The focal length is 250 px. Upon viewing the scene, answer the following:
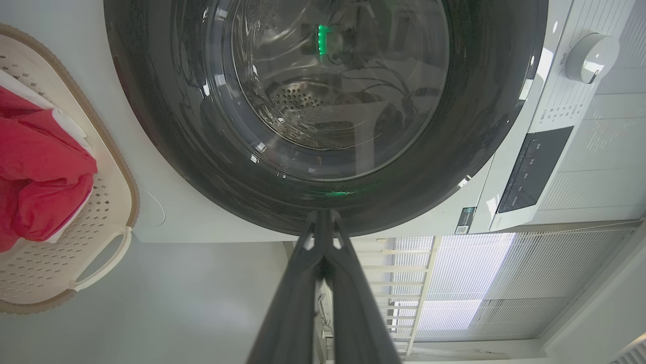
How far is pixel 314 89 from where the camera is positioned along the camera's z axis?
0.358m

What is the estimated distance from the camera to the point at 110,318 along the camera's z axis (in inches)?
18.93

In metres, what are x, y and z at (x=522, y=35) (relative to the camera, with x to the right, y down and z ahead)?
(0.202, -0.164, 0.240)

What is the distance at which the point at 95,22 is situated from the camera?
11.18 inches

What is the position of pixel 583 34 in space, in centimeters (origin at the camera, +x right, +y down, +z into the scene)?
(32.7, -20.4, 28.6)

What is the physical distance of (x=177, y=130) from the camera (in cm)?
32.5

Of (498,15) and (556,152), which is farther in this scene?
(556,152)

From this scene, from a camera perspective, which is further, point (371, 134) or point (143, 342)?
point (143, 342)

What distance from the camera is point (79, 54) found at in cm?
30.6

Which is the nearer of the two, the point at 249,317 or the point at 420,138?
the point at 420,138

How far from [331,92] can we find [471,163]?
0.220m

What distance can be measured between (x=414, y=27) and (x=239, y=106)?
0.258m

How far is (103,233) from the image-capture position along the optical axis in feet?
1.217

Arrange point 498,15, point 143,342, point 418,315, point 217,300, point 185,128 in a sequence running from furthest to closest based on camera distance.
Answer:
1. point 418,315
2. point 217,300
3. point 143,342
4. point 185,128
5. point 498,15

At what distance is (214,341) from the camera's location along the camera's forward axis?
84.7 centimetres

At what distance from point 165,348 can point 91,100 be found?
61.7 cm

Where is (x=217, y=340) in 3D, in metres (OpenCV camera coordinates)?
(-0.389, 0.529, 0.865)

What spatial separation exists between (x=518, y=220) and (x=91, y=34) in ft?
2.442

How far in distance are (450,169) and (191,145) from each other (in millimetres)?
367

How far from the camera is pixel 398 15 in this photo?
0.296 meters

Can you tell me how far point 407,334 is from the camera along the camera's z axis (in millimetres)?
2404

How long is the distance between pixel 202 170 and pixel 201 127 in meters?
0.064

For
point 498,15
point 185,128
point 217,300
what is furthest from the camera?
point 217,300
